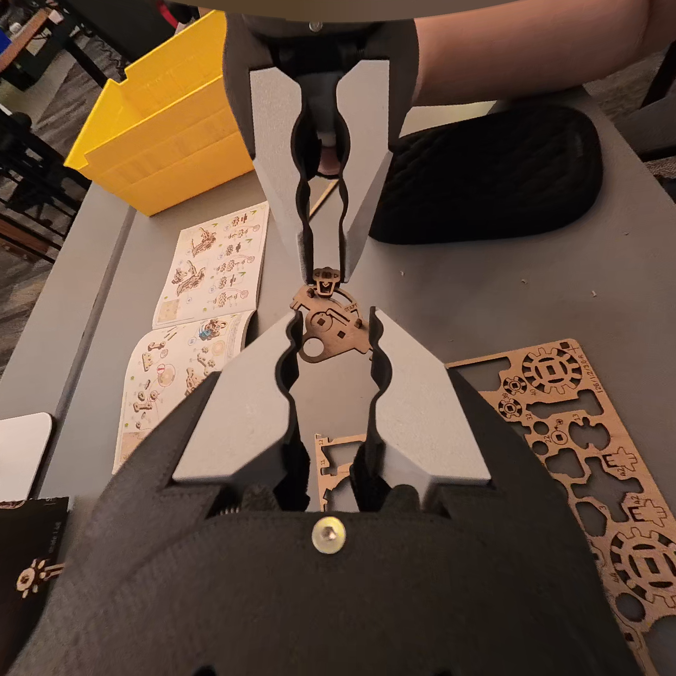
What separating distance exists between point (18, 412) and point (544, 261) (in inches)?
23.37

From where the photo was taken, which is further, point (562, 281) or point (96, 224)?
point (96, 224)

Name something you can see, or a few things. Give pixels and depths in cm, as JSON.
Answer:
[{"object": "yellow bin", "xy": [164, 139], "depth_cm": 33.4}, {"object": "grey table", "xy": [475, 293], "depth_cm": 21.5}, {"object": "flat wooden plate", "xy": [336, 334], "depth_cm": 14.1}, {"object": "punched wooden parts sheet", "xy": [548, 420], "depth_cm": 16.7}, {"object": "open instruction booklet", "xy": [212, 263], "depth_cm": 33.7}]

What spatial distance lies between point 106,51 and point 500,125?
535.2 cm

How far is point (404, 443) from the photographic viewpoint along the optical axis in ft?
0.23

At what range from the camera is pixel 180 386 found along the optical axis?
0.27 m

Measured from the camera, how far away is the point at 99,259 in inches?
17.44

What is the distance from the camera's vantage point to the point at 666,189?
32.7 centimetres

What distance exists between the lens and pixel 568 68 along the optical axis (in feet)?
0.76

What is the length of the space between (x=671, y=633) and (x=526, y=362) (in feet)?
0.43

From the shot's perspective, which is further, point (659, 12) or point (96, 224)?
point (96, 224)

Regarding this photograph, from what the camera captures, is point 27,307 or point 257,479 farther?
point 27,307

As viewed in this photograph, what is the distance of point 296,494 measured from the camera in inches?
7.91

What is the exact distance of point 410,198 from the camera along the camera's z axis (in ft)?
0.81

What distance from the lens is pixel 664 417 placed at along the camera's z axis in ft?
0.50

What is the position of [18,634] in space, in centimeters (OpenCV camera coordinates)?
(-24.8, 23.1, 22.1)

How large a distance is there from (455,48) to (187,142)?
0.977 ft

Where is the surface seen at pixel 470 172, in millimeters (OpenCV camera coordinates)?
(110, -137, 235)
